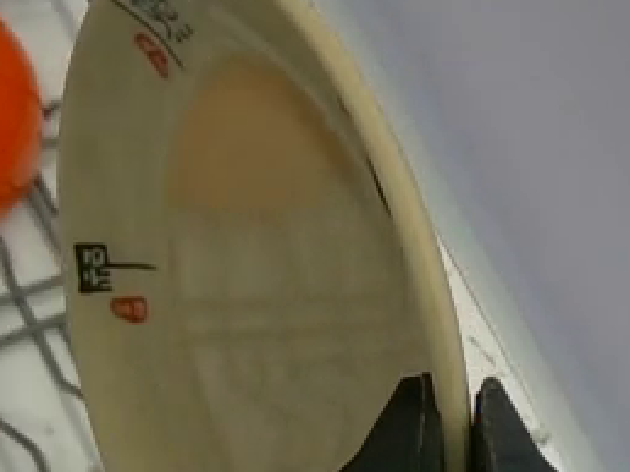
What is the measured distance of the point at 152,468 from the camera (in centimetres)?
23.3

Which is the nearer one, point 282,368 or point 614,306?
point 282,368

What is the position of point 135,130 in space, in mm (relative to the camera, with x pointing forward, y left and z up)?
(212, 37, 22)

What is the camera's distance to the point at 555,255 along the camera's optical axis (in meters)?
0.492

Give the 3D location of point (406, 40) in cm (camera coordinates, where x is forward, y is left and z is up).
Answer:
(52.8, -5.1, 10.7)

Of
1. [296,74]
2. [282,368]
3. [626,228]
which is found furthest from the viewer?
[626,228]

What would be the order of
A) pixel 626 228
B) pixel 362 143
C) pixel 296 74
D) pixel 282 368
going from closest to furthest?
pixel 362 143, pixel 296 74, pixel 282 368, pixel 626 228

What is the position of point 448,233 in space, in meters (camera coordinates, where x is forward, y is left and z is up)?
(0.511, -0.072, 0.001)

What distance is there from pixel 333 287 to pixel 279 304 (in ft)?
0.064

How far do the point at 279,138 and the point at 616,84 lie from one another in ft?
0.966

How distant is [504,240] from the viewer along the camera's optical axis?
0.516 meters

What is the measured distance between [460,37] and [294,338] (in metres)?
0.343

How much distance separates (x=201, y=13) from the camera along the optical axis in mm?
175

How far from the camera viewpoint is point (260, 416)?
0.204m

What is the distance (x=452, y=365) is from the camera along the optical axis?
12.5cm

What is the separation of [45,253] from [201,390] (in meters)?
0.209

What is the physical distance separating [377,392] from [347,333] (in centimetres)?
1.2

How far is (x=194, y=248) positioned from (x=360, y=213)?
0.200ft

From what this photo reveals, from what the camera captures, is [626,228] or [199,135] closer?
[199,135]

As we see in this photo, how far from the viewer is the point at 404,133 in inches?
20.79

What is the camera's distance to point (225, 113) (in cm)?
18.9

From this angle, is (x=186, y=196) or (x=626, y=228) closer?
(x=186, y=196)

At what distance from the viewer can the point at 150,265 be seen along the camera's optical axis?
0.738 feet
